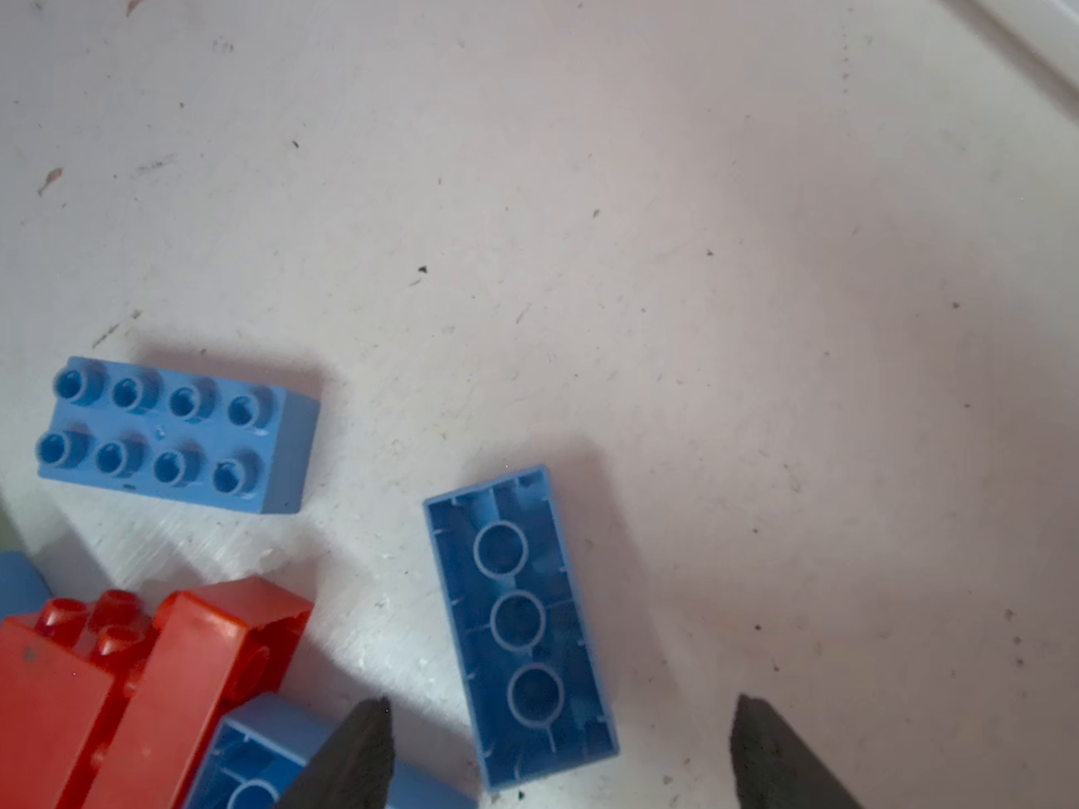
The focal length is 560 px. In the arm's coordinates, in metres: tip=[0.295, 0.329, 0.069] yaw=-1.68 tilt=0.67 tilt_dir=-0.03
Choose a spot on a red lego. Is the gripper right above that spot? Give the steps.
Red lego: at (17, 763)
Spot straight below the gripper: (558, 670)
Offset right in the picture ≈ -0.122 m
Offset up in the picture ≈ -0.016 m
Picture right, in the arm's axes = (cos(yaw), sin(yaw)) = (cos(-1.68), sin(-1.68)) = (-0.109, -0.994)
Picture up, in the arm's axes = (-sin(yaw), cos(yaw)) = (0.994, -0.109)
Move = offset right × picture right + offset up × picture up = -0.122 × (-0.109, -0.994) + (-0.016) × (0.994, -0.109) = (-0.003, 0.123) m
Target = tip + move = (0.295, 0.329) + (-0.003, 0.123) = (0.292, 0.452) m
Length of the move = √((-0.003)² + 0.123²) = 0.123 m
Lined up (within 0.02 m)? 0.123 ≥ 0.02, so no
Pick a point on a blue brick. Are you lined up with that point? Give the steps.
Blue brick: at (211, 442)
Spot straight below the gripper: (558, 670)
Offset right in the picture ≈ -0.091 m
Offset up in the picture ≈ 0.053 m
Picture right, in the arm's axes = (cos(yaw), sin(yaw)) = (cos(-1.68), sin(-1.68)) = (-0.109, -0.994)
Picture up, in the arm's axes = (-sin(yaw), cos(yaw)) = (0.994, -0.109)
Move = offset right × picture right + offset up × picture up = -0.091 × (-0.109, -0.994) + 0.053 × (0.994, -0.109) = (0.063, 0.085) m
Target = tip + move = (0.295, 0.329) + (0.063, 0.085) = (0.358, 0.414) m
Length of the move = √(0.063² + 0.085²) = 0.106 m
Lined up (within 0.02 m)? 0.106 ≥ 0.02, so no
